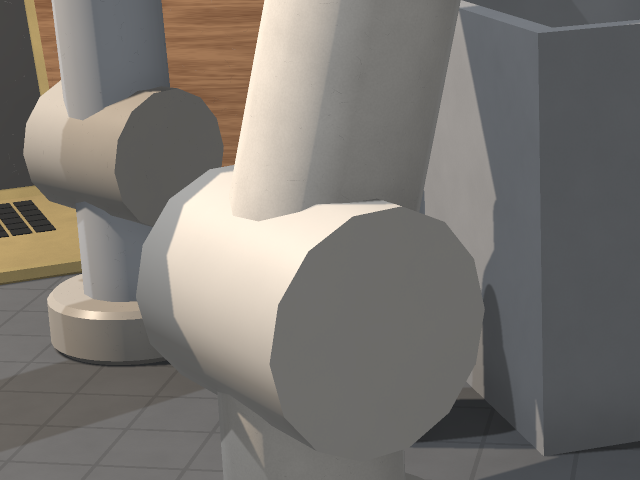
Compared to the point at (197, 110), how much farther from the lens is the point at (194, 84)?
a: 56.0 cm
b: 28.0 cm
Answer: a
From the camera's point of view, which is nearer: the point at (419, 289) or the point at (521, 98)?
a: the point at (521, 98)
b: the point at (419, 289)
Answer: b
Ranking the point at (20, 112) and the point at (517, 291) by distance from the camera, which comes out farther?
a: the point at (517, 291)
b: the point at (20, 112)
Answer: b
How far does the camera sit from the point at (611, 311)?
a: 42.2 cm
b: 22.2 cm
c: 80.1 cm
Answer: c
For the log: distance between the point at (20, 112) and the point at (521, 98)?
a: 124.5 cm
b: 384.3 cm
c: 70.8 cm
d: 218.7 cm
Answer: c
Estimate the distance that separates the point at (194, 84) and the point at (419, 289).
a: 199.4 cm
b: 415.7 cm
c: 95.7 cm
Answer: c
